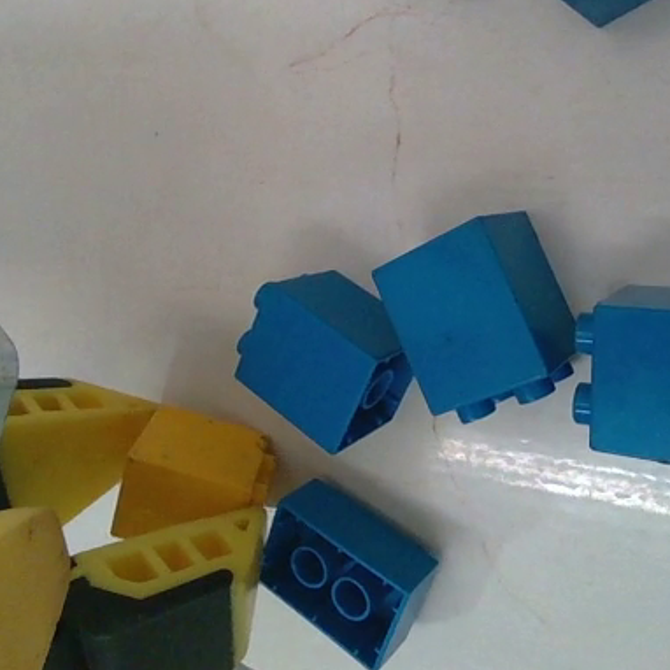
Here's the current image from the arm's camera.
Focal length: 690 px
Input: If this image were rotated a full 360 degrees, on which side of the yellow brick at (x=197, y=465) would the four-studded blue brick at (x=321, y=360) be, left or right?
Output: right
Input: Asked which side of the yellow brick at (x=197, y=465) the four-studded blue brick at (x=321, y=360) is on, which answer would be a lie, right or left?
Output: left
